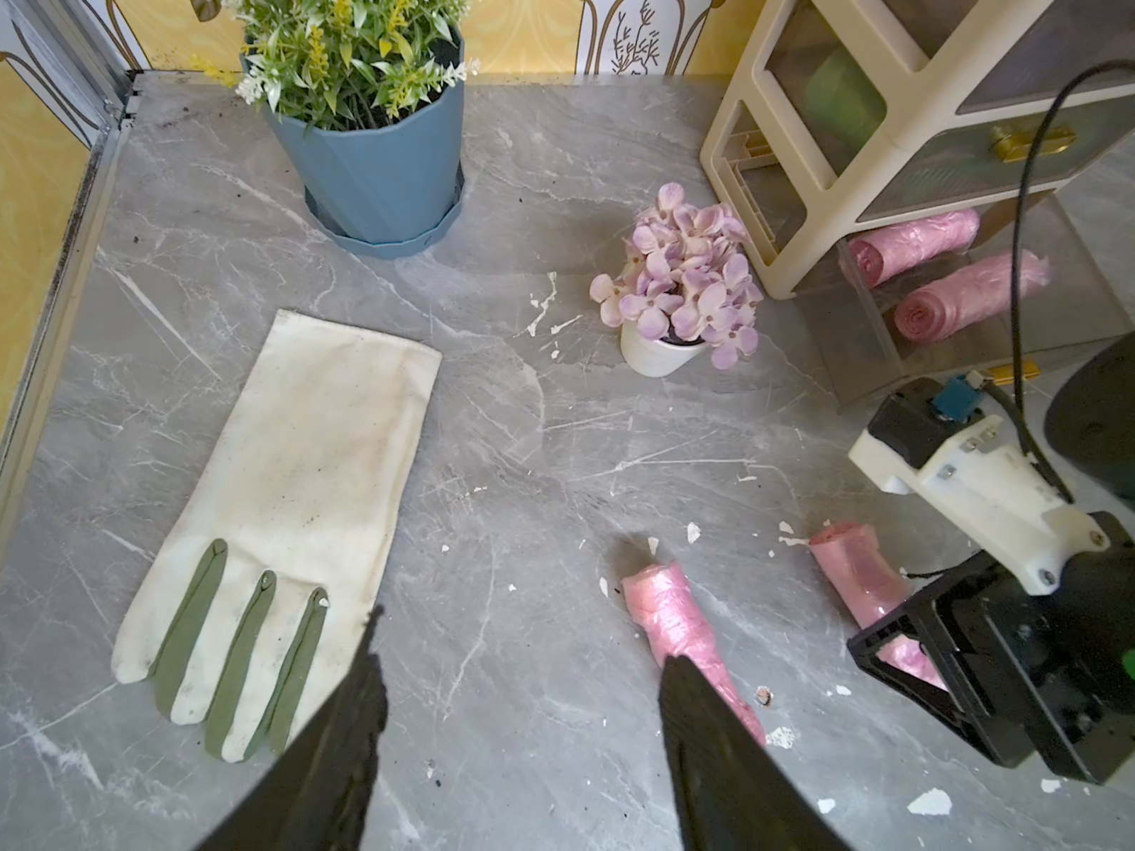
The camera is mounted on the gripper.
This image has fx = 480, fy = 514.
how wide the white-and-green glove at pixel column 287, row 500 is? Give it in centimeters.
It measures about 13.5 cm.
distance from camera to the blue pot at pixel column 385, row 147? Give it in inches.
About 11.1 in from the camera.
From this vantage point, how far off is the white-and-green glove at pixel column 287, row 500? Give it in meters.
Roughly 0.310 m from the viewpoint.
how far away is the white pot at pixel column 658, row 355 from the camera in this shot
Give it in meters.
About 0.328 m from the camera.
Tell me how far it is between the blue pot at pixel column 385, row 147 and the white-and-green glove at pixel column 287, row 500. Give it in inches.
Approximately 8.4 in.
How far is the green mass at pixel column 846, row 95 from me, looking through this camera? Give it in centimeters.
I'd estimate 30.2 cm.
